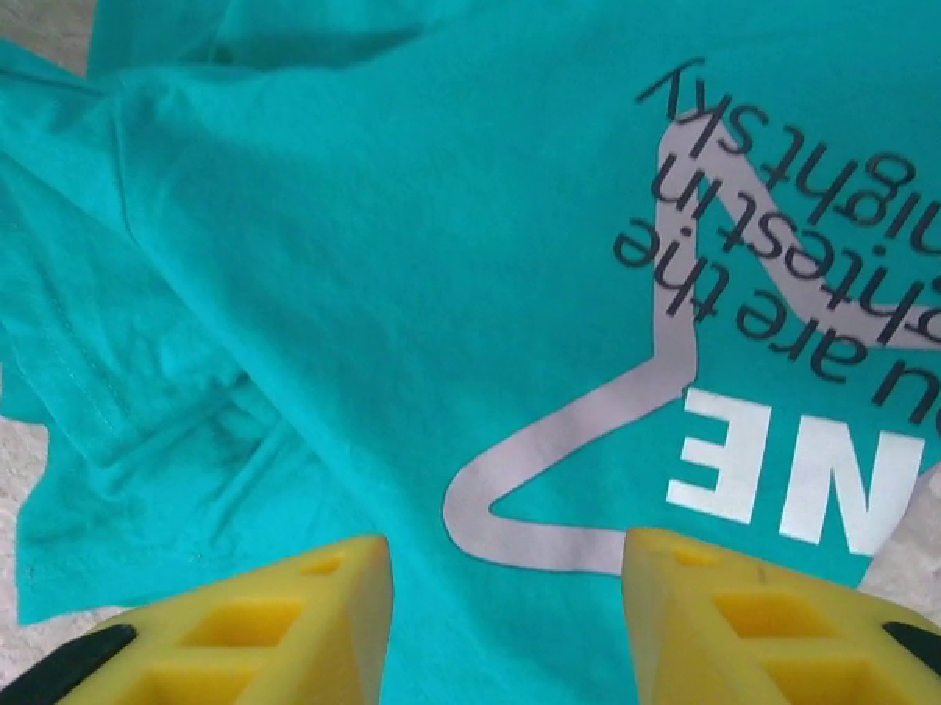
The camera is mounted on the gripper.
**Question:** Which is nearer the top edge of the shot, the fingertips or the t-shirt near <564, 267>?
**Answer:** The t-shirt near <564, 267>.

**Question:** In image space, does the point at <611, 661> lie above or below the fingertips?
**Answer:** Below.

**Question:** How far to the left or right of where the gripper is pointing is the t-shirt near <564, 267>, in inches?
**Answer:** Right 0.7in.

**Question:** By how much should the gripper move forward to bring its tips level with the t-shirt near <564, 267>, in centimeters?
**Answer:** Approximately 10.1cm.

